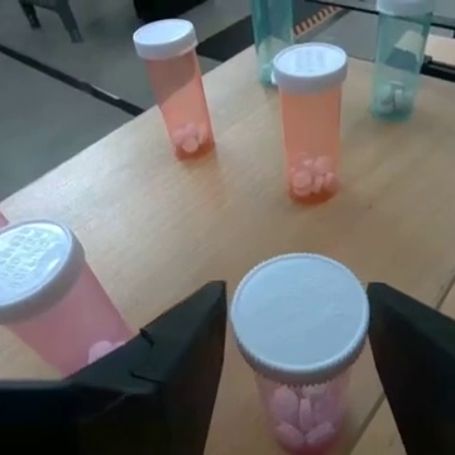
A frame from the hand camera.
From the end effector fingertips to the white cap at 300,310 it is 3.0 cm.
Relative to the jaws, the side-to-side position of the pink bottle at 300,335 is 0.4 cm left.
